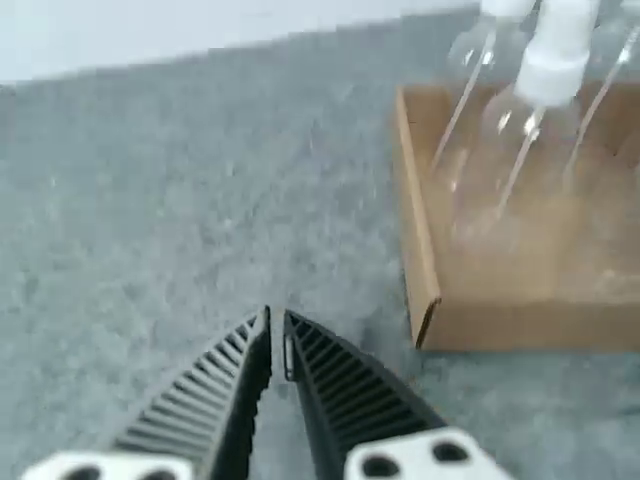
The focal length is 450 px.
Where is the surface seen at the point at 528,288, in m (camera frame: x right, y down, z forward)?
(0.105, 0.022, 0.226)

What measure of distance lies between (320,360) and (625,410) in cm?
15.9

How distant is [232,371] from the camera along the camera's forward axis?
9.7 cm

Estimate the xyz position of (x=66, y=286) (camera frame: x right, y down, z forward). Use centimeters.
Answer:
(-13.9, 2.3, 24.9)

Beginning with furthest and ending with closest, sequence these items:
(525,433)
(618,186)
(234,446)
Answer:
(618,186) → (525,433) → (234,446)

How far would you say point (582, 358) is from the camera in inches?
7.93

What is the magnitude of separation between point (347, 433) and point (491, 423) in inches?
5.20

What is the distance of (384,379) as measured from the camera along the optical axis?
0.095 m

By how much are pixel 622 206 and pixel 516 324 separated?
0.393ft

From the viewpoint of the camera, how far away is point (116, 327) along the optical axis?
9.05 inches

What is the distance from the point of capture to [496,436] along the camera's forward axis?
185 mm

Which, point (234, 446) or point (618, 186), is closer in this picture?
point (234, 446)

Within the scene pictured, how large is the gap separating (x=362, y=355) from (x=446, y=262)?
0.492ft

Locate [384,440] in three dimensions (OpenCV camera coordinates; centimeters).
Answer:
(1.1, 3.4, 7.9)

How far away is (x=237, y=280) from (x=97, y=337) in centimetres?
7.4

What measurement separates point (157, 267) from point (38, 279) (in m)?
0.069

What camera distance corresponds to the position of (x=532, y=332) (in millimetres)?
196

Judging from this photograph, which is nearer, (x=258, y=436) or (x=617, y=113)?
(x=258, y=436)

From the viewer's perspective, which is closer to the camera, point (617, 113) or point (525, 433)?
point (525, 433)

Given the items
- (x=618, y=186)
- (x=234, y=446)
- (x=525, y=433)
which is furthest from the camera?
(x=618, y=186)

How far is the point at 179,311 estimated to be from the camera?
0.231 metres

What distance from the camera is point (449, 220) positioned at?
0.261 m

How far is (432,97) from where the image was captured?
11.75 inches
